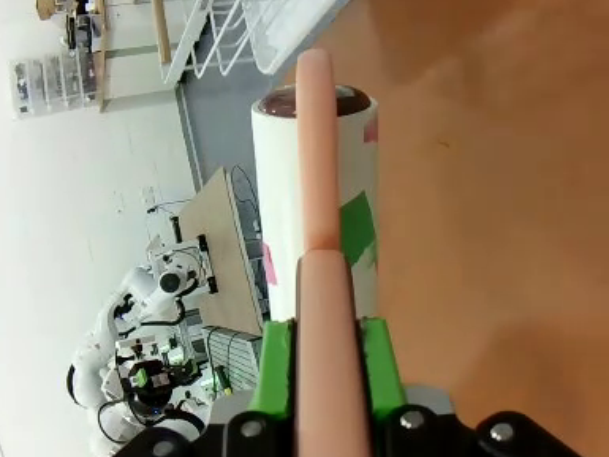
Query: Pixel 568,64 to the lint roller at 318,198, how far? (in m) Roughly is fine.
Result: 0.3 meters
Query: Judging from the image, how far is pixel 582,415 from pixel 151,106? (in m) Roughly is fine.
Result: 5.9 meters
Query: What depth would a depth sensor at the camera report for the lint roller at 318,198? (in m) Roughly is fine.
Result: 0.2 meters
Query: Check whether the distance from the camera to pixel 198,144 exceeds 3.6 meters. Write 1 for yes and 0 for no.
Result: 1
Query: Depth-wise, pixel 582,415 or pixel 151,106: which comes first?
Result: Pixel 582,415
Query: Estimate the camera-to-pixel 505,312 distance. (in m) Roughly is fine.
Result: 0.5 meters
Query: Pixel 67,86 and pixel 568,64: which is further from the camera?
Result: Pixel 67,86
